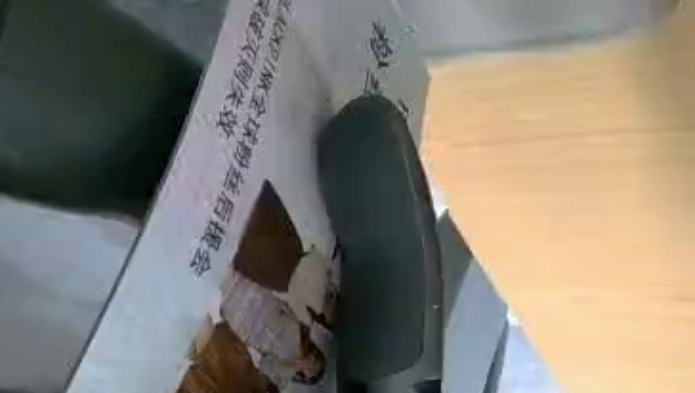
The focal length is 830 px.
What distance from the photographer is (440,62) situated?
186mm

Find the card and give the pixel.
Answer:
(233, 248)

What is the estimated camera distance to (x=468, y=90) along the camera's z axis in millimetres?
233

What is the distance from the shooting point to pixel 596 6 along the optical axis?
0.162 m

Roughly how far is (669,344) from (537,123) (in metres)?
0.141

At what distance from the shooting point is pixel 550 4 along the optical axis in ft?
0.542

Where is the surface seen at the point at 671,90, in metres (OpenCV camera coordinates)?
(0.083, -0.027, 0.215)

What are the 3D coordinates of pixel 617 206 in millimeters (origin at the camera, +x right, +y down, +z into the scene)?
(85, 4, 260)

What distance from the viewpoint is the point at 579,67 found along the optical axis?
216 mm

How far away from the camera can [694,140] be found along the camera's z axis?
227mm

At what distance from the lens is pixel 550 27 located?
0.169 m

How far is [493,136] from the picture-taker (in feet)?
0.809
